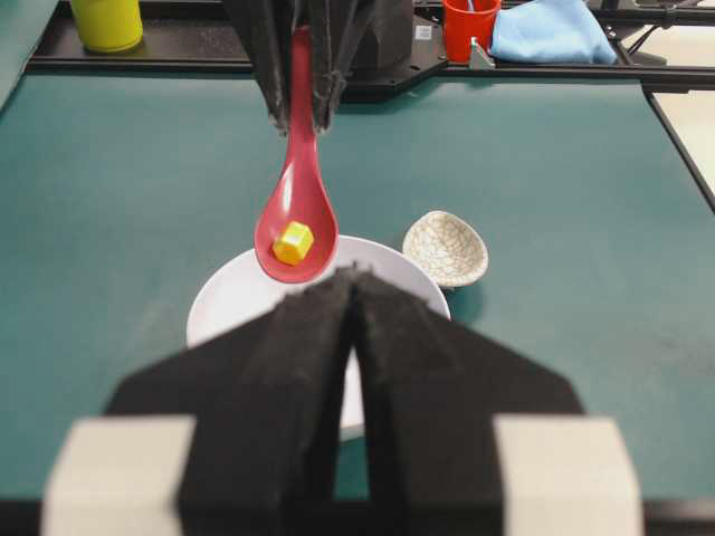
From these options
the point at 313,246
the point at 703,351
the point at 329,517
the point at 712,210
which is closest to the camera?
the point at 329,517

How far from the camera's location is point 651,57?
87.0 cm

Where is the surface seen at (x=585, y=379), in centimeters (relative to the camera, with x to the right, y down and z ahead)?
(16.2, 7.8, 47.7)

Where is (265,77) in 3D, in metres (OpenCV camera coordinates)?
(-0.025, -0.058, 0.222)

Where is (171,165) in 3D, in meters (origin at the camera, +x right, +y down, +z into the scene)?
(-0.158, -0.089, 0.650)

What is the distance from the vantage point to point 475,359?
0.239ft

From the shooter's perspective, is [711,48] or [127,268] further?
[711,48]

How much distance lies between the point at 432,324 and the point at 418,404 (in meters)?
0.021

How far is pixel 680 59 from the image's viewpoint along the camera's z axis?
892mm

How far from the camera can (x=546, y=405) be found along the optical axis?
65mm

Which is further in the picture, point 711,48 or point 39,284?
point 711,48

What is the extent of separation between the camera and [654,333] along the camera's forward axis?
50.8 cm

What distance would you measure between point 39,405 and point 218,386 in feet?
1.422

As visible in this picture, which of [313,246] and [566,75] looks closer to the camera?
[313,246]

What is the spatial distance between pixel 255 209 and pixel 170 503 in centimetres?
56.0

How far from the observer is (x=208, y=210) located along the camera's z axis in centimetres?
60.3

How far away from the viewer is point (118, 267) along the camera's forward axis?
21.60 inches

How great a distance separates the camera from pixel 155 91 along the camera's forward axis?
0.749 m

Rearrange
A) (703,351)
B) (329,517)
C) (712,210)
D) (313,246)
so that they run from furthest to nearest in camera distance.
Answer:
(712,210), (703,351), (313,246), (329,517)

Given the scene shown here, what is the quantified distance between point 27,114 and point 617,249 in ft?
1.873

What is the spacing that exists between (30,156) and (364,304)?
641mm

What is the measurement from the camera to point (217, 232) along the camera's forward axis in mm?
581

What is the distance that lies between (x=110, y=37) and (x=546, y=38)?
1.615ft
